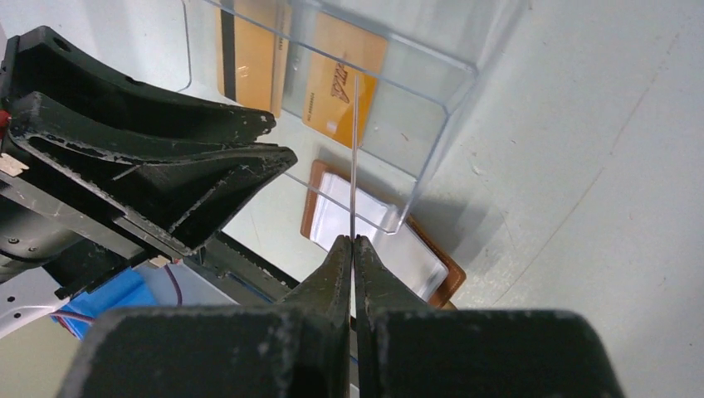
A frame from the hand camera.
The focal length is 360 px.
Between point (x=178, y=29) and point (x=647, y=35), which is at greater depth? point (x=178, y=29)
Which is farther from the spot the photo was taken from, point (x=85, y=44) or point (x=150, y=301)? point (x=150, y=301)
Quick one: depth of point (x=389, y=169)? 27.8 centimetres
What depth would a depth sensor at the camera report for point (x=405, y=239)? 28.4 centimetres
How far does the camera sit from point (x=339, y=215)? 32.4 centimetres
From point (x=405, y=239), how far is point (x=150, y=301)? 64.7 centimetres
